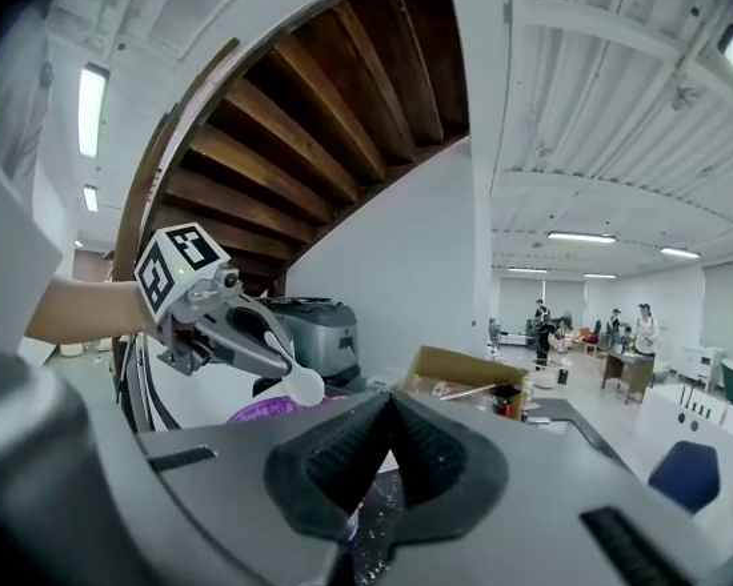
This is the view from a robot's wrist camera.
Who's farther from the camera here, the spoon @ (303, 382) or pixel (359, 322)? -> pixel (359, 322)
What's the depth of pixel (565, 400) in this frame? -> 0.85 m
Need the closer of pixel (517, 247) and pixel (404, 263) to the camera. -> pixel (404, 263)
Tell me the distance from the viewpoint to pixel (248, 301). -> 0.24 m
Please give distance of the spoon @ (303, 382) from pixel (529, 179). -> 2.55 m
